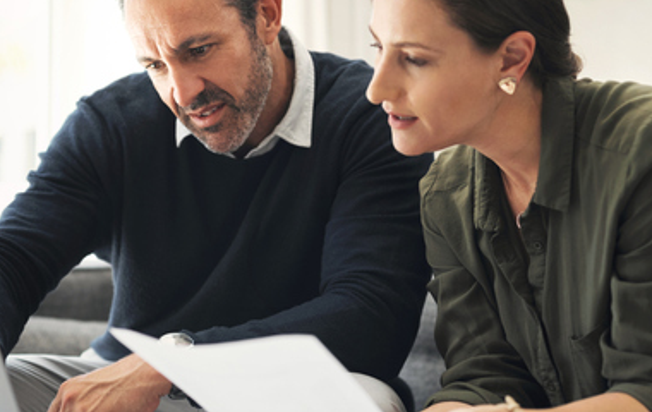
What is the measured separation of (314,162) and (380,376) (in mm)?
324

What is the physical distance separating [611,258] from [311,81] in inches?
25.0

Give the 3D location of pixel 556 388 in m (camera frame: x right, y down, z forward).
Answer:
(0.26, 0.21, 1.33)

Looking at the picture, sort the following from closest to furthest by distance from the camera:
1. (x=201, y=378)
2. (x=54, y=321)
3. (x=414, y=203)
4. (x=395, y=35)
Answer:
(x=201, y=378)
(x=395, y=35)
(x=414, y=203)
(x=54, y=321)

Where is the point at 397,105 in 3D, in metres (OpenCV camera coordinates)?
(0.08, -0.11, 1.34)

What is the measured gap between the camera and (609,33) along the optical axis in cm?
385

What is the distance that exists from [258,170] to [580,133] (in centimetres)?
55

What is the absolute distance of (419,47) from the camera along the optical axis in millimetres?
1301

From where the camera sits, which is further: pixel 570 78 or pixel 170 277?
pixel 170 277

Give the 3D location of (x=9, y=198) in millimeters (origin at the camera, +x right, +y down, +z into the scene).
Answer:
(-851, -21, 3117)

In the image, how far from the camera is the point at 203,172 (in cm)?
172

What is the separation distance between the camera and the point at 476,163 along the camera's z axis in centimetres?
141

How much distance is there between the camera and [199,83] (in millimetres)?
1630

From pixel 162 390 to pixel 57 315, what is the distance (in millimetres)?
1017

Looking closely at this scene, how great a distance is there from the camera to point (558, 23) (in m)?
1.34

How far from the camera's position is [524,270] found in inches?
52.9

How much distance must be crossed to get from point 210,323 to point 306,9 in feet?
6.15

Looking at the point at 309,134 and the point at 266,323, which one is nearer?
the point at 266,323

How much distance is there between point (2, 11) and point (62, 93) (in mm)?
310

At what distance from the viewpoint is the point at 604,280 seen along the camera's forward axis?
4.05 ft

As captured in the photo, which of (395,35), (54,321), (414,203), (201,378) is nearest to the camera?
(201,378)

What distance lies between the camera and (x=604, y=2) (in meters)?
3.86

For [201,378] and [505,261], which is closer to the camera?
[201,378]
